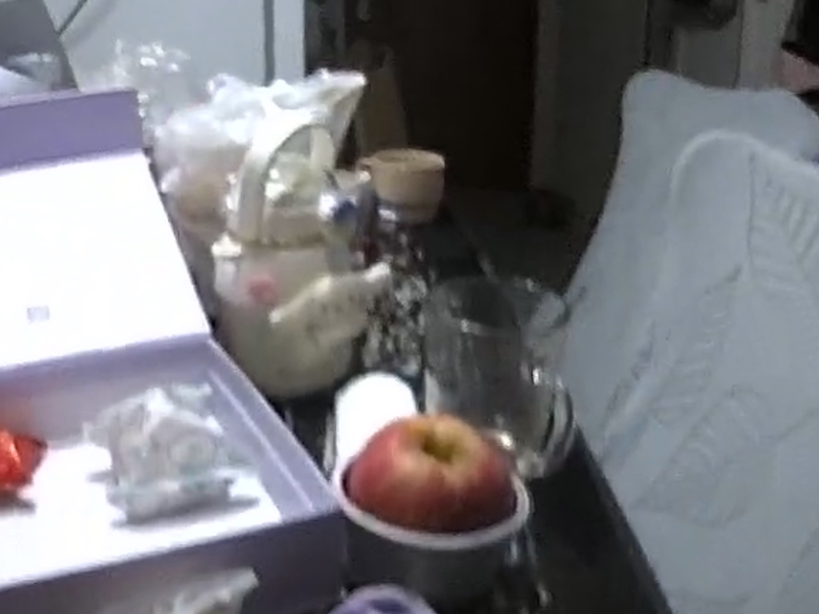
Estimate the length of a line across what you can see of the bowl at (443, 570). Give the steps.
Real span: about 7.9 cm
Edge pixels: (347, 534), (514, 544)
Apparent span = sqrt((514 - 347)^2 + (544 - 534)^2) = 167 px
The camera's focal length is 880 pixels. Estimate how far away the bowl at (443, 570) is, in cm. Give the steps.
Distance from the camera = focal length * real span / apparent span = 880 * 7.9 / 167 = 41.6 cm
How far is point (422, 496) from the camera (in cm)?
39.6
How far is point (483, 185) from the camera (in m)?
4.110
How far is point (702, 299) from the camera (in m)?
0.623
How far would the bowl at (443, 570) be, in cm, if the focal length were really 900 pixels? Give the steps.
Distance from the camera = focal length * real span / apparent span = 900 * 7.9 / 167 = 42.6 cm
